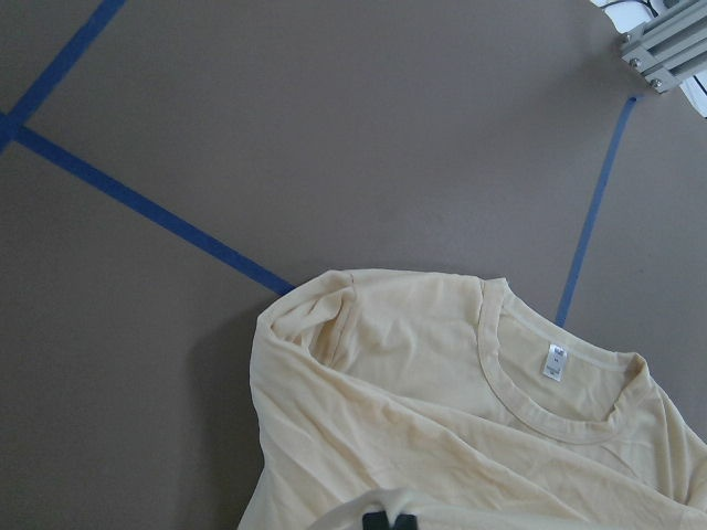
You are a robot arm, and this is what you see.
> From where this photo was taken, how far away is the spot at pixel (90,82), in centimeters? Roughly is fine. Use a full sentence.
Seen from the camera, the spot at pixel (90,82) lies at a depth of 31 centimeters.
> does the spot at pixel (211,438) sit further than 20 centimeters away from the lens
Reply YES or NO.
YES.
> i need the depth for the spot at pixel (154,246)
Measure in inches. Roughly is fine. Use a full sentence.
In camera coordinates, the spot at pixel (154,246) has a depth of 12 inches.
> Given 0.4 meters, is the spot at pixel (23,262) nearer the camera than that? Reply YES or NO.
YES.
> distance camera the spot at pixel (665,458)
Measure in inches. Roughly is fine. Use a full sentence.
From the viewpoint of this photo, the spot at pixel (665,458) is 17 inches away.
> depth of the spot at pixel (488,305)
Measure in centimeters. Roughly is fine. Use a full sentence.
From where the picture was taken, the spot at pixel (488,305) is about 40 centimeters away.
